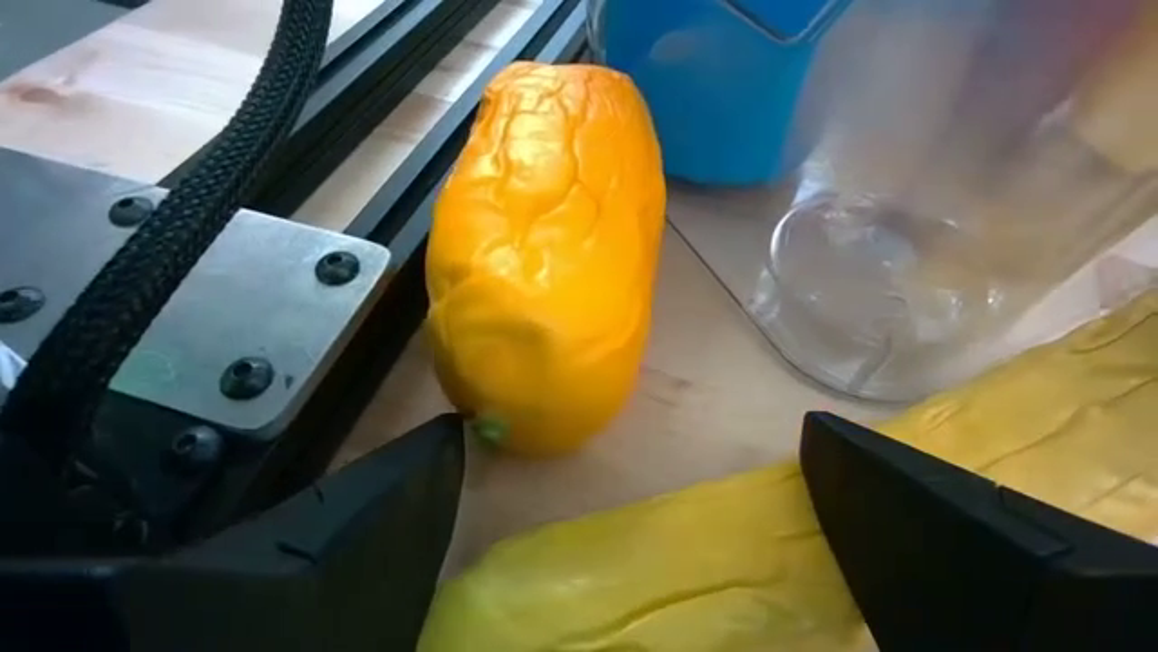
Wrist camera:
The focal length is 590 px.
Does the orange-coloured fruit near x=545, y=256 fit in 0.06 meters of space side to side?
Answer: yes
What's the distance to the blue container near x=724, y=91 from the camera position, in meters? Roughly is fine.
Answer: 0.16 meters
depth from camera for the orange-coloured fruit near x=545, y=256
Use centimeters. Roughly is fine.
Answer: 10 centimeters
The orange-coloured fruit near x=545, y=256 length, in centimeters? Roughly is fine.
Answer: 8 centimeters
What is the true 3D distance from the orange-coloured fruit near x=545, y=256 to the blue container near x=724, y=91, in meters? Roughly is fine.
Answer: 0.09 meters
